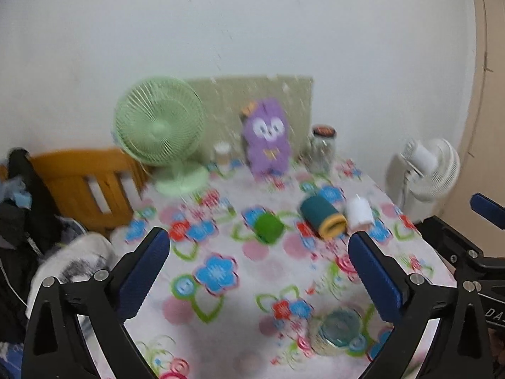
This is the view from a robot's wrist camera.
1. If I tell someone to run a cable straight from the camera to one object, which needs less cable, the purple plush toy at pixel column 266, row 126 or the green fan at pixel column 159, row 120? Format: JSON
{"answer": "the green fan"}
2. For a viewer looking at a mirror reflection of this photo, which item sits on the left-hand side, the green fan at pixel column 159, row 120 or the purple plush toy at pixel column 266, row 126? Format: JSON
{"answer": "the purple plush toy"}
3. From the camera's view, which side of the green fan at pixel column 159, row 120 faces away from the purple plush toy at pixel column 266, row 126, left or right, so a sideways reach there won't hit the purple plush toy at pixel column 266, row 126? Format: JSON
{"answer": "left"}
